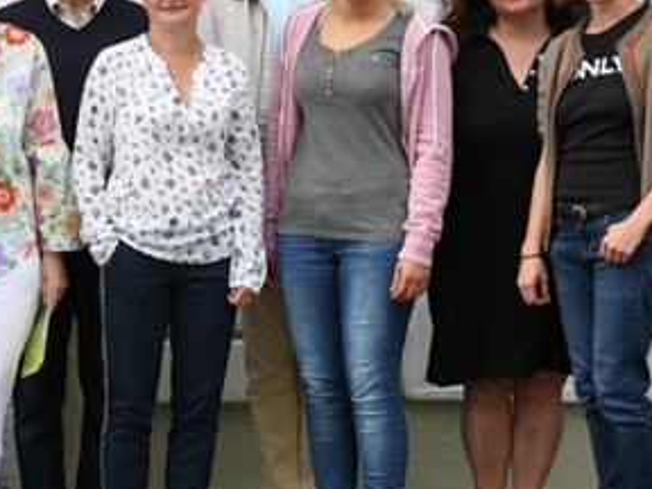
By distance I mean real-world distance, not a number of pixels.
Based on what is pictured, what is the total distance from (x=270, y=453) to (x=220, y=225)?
884 mm

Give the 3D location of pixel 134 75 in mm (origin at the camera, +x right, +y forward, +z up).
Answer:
(-533, 5600, 470)

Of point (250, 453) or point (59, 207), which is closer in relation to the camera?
point (59, 207)

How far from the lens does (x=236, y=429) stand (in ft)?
22.5

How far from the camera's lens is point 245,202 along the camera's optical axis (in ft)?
18.6

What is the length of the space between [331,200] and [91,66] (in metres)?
0.81

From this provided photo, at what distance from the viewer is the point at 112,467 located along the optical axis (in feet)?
18.8

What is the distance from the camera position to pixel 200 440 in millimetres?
5771

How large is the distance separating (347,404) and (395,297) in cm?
37

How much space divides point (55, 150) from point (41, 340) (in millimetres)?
542

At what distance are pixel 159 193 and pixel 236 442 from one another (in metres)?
1.52

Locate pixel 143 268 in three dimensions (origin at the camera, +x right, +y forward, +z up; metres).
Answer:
(-0.51, 5.61, -0.07)

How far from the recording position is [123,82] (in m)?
5.60

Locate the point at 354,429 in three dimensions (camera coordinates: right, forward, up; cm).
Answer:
(8, 590, -54)

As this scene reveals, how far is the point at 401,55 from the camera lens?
225 inches

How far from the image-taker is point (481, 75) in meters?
5.87

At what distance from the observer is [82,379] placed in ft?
20.0

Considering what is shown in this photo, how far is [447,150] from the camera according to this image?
18.7 ft

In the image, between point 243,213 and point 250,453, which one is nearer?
point 243,213

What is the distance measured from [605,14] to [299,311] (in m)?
1.20
